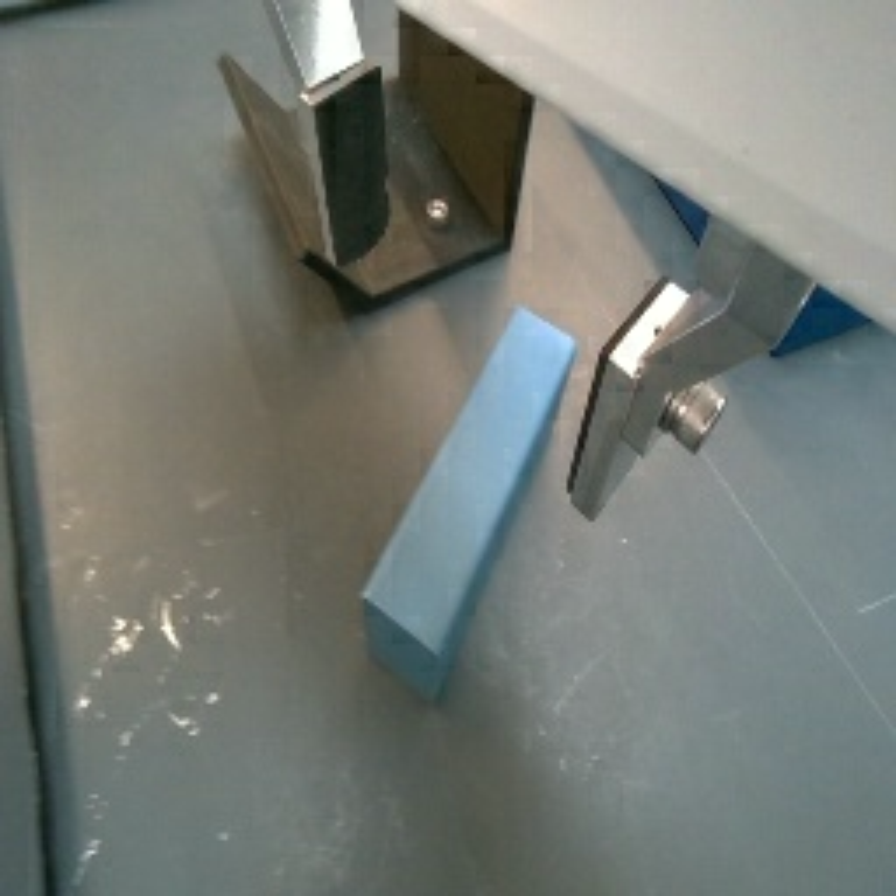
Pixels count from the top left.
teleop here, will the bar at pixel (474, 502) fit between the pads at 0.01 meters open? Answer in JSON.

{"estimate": false}

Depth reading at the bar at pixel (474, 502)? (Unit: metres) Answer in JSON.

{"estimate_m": 0.166}

